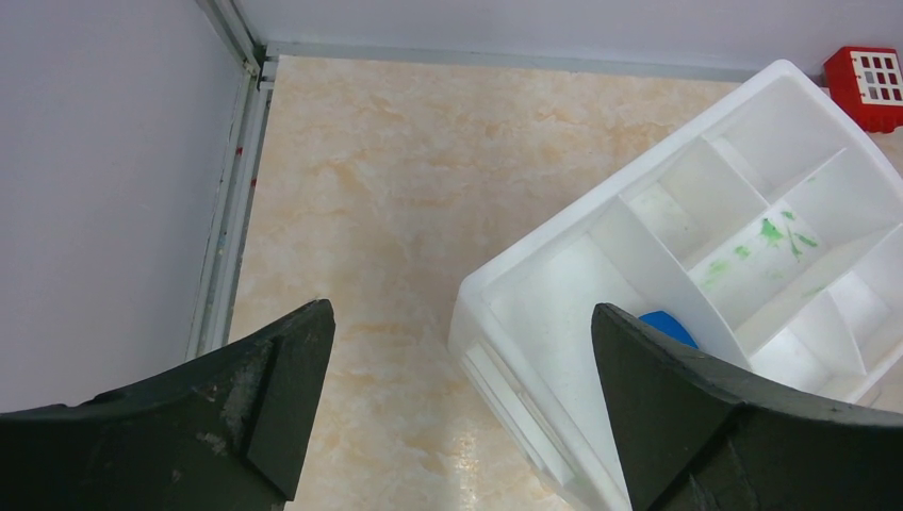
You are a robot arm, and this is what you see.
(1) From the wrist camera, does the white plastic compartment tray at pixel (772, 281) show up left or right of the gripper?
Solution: right
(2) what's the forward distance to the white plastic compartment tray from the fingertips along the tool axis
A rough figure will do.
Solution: 9 centimeters
